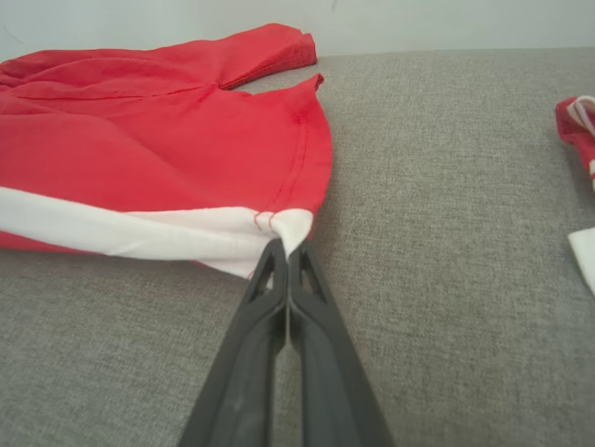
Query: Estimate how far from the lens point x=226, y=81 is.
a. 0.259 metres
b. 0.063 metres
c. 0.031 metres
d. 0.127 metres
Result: a. 0.259 metres
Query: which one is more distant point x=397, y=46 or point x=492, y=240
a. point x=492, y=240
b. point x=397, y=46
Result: b. point x=397, y=46
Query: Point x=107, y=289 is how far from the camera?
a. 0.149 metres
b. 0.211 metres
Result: a. 0.149 metres
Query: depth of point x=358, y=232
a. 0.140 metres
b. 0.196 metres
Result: a. 0.140 metres
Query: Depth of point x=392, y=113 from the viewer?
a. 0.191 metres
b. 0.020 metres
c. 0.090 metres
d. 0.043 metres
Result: a. 0.191 metres
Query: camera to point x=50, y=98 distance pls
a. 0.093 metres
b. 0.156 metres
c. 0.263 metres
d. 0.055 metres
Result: c. 0.263 metres
